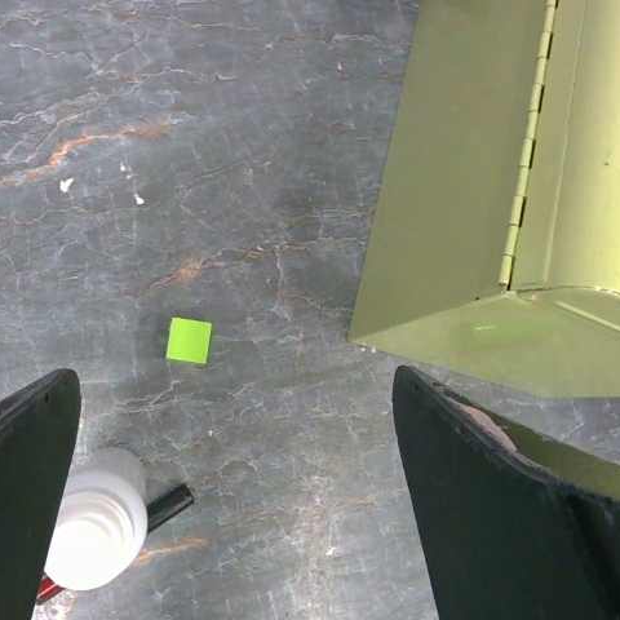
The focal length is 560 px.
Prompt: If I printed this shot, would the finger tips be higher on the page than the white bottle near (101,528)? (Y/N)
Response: Y.

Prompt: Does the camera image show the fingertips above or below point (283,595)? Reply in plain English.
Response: In the camera image, the fingertips are above point (283,595).

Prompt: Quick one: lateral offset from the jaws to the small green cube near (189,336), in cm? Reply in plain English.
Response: The lateral offset of the small green cube near (189,336) from the gripper fingertips is 2.8 cm left.

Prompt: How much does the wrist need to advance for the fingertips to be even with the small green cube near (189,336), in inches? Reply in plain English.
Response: Along the gripper's pointing direction, the small green cube near (189,336) lies ahead of the fingertips by 4.7 in.

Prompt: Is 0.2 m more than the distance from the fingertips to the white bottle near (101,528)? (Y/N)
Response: Y.

